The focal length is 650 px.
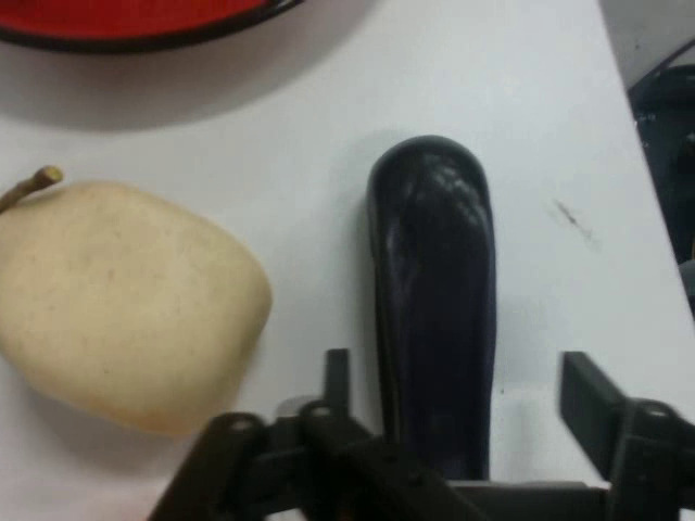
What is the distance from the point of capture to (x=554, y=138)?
0.244m

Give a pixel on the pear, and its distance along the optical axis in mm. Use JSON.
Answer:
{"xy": [125, 305], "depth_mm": 179}

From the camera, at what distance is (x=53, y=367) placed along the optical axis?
0.572ft

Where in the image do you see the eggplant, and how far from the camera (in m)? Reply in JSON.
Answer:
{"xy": [434, 315], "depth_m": 0.211}

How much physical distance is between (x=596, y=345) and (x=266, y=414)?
11.8cm

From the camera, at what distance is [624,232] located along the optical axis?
23.9cm

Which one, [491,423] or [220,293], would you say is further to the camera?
[491,423]

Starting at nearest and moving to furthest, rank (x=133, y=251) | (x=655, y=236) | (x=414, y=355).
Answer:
(x=133, y=251)
(x=414, y=355)
(x=655, y=236)

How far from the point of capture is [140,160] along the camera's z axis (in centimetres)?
24.4

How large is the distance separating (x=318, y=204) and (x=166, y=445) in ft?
0.328

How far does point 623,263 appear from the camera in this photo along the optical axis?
237 millimetres

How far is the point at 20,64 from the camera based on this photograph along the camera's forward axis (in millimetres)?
249

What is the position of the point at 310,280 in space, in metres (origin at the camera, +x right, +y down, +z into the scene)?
(-0.014, 0.008, 0.237)

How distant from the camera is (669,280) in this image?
0.775 ft

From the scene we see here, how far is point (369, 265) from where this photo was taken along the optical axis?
9.36 inches

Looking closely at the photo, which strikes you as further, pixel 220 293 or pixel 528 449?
pixel 528 449

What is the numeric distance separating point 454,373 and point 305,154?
0.097 meters

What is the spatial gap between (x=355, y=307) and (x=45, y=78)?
0.475ft

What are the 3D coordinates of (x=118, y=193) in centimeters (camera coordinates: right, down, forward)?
(-6.6, -1.9, 19.1)
